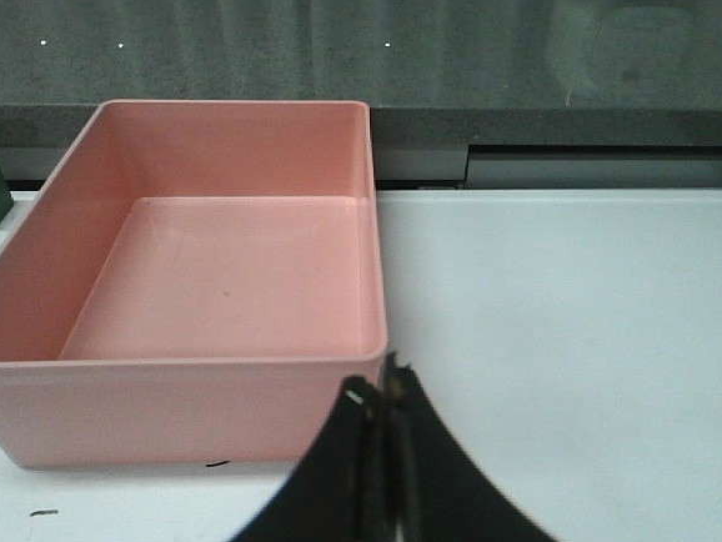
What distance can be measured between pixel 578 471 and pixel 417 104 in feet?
1.161

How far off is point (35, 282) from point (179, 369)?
167 millimetres

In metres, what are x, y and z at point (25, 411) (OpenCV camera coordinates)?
(-0.184, 0.077, 0.345)

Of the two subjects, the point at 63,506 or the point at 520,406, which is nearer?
the point at 63,506

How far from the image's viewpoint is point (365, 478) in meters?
0.083

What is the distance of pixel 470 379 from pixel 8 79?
0.522 meters

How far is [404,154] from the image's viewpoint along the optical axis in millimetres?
624

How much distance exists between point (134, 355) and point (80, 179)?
0.151 m

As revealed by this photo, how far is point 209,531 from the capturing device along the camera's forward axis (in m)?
0.360

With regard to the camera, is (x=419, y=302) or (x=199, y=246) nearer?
(x=419, y=302)

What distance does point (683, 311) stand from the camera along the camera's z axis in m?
0.503

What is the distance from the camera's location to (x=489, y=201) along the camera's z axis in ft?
2.036

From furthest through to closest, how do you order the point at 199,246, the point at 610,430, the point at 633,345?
the point at 199,246 > the point at 633,345 > the point at 610,430

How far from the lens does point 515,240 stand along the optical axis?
572 millimetres

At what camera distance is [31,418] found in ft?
1.148

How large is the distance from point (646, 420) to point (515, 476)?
106mm

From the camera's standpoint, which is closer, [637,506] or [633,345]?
[637,506]

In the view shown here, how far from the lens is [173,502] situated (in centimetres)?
37.3

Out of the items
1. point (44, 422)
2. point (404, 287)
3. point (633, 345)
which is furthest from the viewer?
point (404, 287)

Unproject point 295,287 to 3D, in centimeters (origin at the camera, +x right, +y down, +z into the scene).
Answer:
(-5.5, 1.4, 51.5)

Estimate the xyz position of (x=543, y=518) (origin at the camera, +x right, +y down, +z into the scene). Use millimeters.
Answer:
(107, 145, 367)

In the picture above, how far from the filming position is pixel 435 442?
0.088 m

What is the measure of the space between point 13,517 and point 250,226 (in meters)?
0.299
